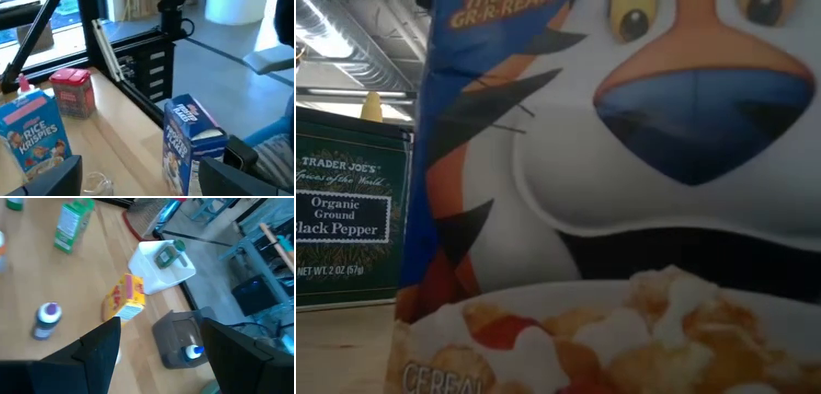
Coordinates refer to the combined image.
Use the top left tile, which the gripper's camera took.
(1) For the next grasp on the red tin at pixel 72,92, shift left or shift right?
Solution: Left.
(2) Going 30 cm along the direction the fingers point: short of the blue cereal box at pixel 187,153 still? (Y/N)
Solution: N.
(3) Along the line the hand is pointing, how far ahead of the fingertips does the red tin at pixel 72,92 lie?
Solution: About 34.3 cm.
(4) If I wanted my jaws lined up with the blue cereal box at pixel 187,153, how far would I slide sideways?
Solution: Right 6.1 cm.
